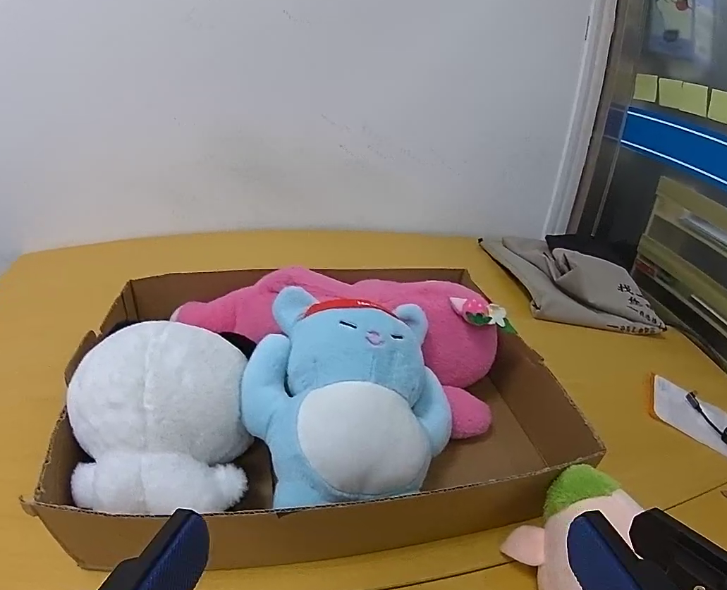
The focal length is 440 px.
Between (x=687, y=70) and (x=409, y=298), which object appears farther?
(x=687, y=70)

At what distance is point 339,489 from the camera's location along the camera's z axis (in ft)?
0.93

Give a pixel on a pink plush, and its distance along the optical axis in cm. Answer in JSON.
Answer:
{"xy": [445, 330], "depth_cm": 42.3}

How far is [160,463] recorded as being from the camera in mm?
260

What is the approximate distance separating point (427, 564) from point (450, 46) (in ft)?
3.12

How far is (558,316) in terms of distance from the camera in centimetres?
70.0

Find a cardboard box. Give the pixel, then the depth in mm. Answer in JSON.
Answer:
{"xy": [395, 524], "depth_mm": 275}

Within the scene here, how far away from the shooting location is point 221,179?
876mm

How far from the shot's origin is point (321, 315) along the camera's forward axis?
348 millimetres

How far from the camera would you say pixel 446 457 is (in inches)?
15.38

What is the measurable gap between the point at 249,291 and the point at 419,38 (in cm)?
69.8

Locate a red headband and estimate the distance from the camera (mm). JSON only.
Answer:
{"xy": [350, 304], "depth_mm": 357}

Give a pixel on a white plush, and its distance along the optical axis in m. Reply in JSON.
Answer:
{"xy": [159, 404], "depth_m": 0.267}

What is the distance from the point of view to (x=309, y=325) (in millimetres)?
345

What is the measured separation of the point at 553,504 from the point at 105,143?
0.98m

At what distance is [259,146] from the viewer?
863mm

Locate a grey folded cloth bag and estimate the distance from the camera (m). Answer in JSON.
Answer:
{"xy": [579, 288], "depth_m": 0.731}

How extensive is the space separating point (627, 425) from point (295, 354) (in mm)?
437

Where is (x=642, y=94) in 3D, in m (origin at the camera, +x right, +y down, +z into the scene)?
(0.688, -0.563, 0.865)

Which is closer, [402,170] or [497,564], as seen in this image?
[497,564]

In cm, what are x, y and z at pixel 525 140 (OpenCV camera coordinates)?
(38.6, -39.8, 97.5)

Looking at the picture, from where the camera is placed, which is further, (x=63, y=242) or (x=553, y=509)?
(x=63, y=242)
